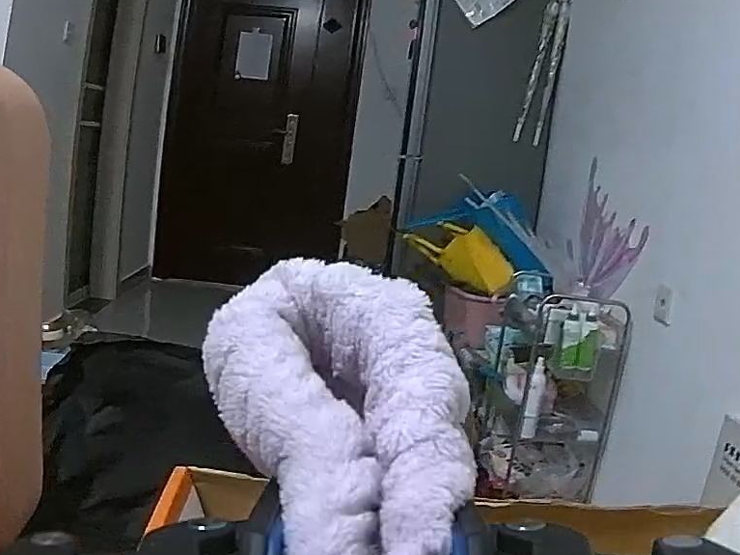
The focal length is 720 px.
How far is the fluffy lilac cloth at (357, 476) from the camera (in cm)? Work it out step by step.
Physical span ≈ 3.7 cm
Edge pixels: (282, 503), (466, 439)
Span in pixels = √((466 - 282)² + (503 - 439)²) = 195 px
Distance from the camera = focal length · physical span / span in pixels = 720 · 3.7 / 195 = 13.7 cm
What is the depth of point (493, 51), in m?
2.627
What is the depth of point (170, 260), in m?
4.522
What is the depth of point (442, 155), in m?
2.715
